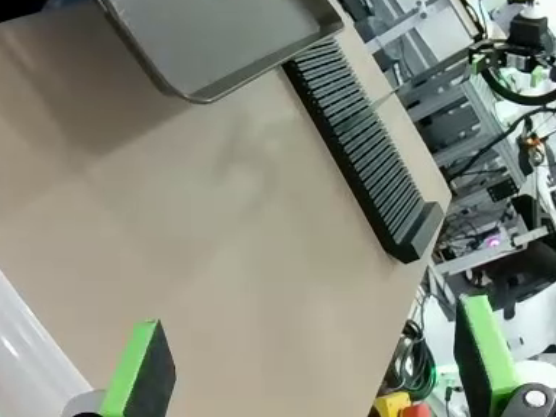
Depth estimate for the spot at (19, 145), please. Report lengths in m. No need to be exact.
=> Around 0.47 m
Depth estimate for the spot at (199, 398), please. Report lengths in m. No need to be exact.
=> Around 0.55 m
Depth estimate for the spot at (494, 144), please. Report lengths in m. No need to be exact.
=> Around 3.08 m
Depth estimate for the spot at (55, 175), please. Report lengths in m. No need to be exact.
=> Around 0.50 m
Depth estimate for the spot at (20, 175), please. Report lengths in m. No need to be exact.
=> Around 0.46 m
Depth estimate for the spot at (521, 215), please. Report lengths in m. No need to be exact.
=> Around 3.13 m
